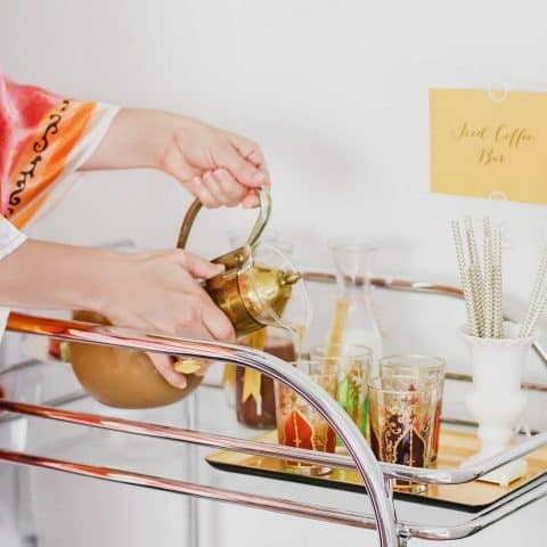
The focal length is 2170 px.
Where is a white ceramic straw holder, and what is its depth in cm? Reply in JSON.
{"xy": [498, 397], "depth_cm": 212.3}
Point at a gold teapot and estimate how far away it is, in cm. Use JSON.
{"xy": [229, 293], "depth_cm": 212.4}
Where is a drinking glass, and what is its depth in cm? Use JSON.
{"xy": [402, 422], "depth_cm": 208.6}
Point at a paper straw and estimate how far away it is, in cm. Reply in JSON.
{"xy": [475, 275], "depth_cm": 213.6}
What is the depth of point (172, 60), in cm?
255.8
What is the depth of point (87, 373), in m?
2.236
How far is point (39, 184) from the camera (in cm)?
236.3
